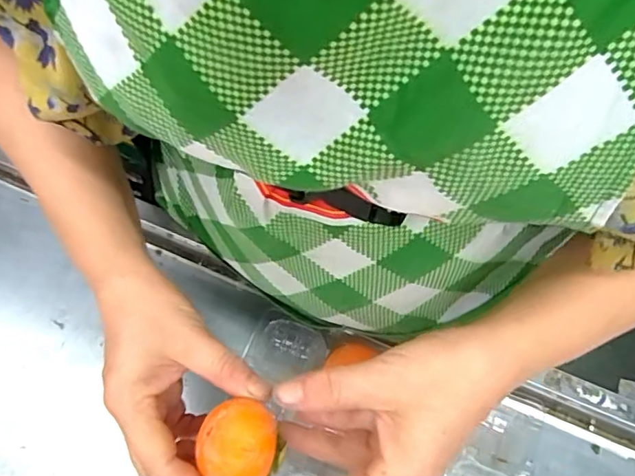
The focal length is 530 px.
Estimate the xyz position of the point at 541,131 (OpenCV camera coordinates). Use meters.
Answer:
(0.068, -0.032, 0.174)

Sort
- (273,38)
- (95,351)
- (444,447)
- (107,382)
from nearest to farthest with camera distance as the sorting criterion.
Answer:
(273,38) < (444,447) < (107,382) < (95,351)

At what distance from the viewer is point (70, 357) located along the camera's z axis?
0.414m

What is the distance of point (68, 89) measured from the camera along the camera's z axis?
0.249 meters

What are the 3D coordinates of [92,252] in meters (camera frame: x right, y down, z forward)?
(-0.128, 0.008, 0.295)

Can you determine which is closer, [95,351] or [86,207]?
[86,207]

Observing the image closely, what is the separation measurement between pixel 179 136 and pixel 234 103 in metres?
0.039

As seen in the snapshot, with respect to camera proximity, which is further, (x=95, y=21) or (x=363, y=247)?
(x=363, y=247)

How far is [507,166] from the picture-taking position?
185 mm

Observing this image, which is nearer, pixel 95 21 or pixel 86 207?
pixel 95 21

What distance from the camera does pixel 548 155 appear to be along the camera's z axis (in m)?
0.180

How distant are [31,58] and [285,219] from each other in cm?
14.0

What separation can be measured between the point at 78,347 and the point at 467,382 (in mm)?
319

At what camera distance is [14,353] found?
0.409 metres

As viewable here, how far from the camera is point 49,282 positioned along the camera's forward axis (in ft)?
1.473

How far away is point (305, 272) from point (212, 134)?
0.147m

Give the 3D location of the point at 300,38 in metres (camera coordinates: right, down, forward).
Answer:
(-0.005, -0.055, 0.156)

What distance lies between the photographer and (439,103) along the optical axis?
171 mm

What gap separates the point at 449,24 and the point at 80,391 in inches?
14.74

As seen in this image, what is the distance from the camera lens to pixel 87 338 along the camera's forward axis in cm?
42.4

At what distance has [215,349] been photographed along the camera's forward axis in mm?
278

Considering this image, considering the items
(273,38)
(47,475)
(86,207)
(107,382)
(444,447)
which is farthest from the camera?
(47,475)

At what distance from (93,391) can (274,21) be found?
0.348m
